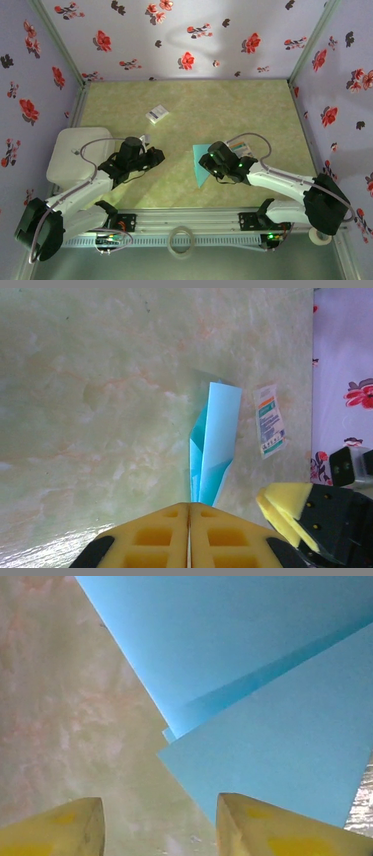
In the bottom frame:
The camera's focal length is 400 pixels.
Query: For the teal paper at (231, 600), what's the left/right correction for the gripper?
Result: right: 2.6 centimeters
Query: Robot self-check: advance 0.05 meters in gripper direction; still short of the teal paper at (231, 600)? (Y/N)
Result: Y
